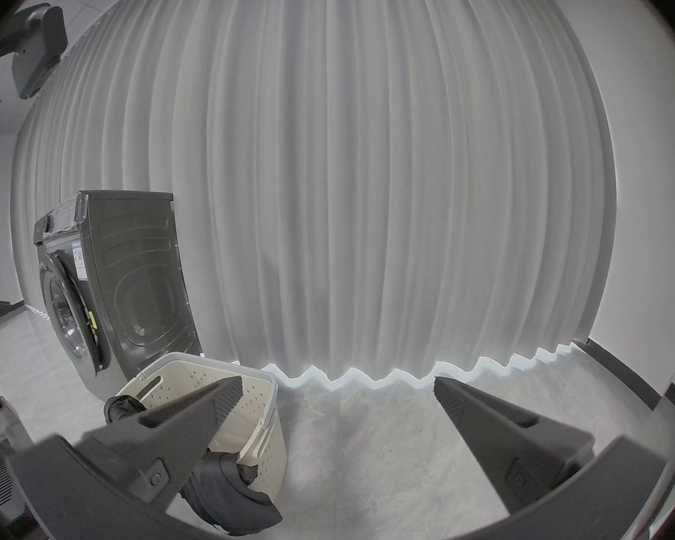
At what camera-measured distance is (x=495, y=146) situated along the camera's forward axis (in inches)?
22.90

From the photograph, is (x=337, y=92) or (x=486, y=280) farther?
(x=486, y=280)

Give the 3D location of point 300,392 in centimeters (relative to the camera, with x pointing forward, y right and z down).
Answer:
(80.1, -15.9, 52.8)

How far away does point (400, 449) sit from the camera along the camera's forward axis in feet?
1.723

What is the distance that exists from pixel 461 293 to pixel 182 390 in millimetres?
1040

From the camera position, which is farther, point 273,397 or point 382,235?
point 382,235

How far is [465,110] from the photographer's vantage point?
57.6 cm

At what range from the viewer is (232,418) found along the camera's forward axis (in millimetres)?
519

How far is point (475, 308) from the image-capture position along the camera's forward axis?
75.1 centimetres

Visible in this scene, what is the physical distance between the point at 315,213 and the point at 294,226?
85 millimetres

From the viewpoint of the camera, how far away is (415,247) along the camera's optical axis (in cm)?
71.1

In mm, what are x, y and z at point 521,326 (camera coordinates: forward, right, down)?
(745, 853, 254)

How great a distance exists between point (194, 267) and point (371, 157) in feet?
2.667

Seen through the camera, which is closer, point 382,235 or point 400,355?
point 382,235

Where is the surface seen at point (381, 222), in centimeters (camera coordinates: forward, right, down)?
(69.1, 15.2, -16.2)

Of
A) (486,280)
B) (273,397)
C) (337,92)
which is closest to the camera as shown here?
(273,397)

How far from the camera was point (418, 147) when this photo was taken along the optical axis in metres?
0.618

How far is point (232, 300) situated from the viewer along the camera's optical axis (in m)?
0.759

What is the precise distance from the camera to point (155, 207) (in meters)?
0.577

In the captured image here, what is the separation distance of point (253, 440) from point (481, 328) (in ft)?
2.961

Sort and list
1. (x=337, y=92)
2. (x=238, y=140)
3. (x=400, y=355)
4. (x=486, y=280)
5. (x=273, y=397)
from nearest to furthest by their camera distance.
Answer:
(x=273, y=397) → (x=337, y=92) → (x=238, y=140) → (x=486, y=280) → (x=400, y=355)

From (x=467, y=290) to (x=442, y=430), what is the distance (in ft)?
1.763

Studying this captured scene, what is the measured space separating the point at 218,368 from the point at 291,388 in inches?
17.76
